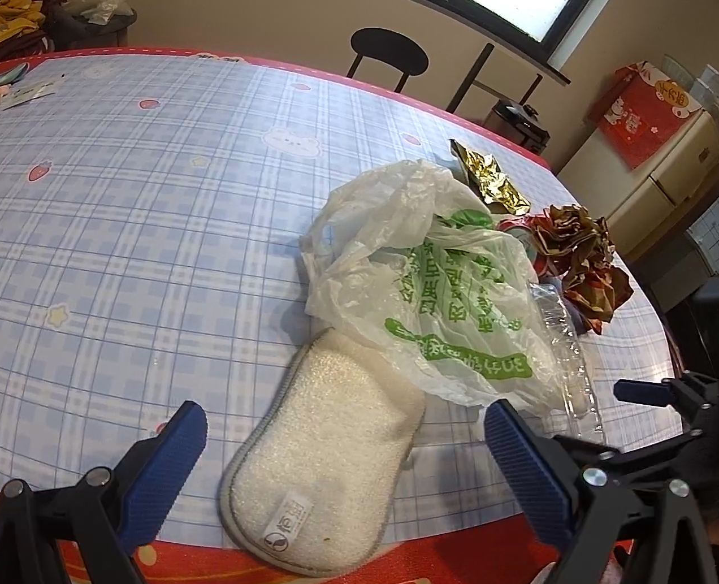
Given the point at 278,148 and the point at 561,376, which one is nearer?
the point at 561,376

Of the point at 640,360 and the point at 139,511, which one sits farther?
the point at 640,360

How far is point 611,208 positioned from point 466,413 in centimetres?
175.5

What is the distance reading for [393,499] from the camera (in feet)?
0.619

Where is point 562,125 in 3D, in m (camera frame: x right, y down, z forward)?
(1.154, -0.958, 1.572)

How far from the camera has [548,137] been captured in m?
1.208

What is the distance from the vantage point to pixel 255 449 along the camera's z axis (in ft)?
0.548

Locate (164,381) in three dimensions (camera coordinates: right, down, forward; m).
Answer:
(-0.116, 0.052, 0.179)

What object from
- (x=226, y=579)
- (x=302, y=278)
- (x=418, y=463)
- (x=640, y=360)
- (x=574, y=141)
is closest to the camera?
(x=226, y=579)

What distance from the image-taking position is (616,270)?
348 mm

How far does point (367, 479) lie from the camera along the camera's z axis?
173 millimetres

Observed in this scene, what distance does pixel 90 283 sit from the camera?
0.619ft

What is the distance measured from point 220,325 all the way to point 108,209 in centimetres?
14.6

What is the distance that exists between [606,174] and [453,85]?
92.0 centimetres

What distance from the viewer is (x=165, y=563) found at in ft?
0.392

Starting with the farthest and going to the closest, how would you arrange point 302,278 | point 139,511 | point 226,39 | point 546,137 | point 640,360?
1. point 546,137
2. point 226,39
3. point 640,360
4. point 302,278
5. point 139,511

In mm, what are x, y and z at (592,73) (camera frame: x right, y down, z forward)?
(1252, -1181, 1269)

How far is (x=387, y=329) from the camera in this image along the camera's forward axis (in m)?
0.224

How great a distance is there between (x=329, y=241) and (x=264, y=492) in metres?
0.165

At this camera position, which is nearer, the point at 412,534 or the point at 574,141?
the point at 412,534

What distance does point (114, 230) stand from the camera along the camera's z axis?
21.8 cm

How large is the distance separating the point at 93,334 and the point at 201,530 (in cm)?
13.6

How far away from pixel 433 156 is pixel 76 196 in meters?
0.434
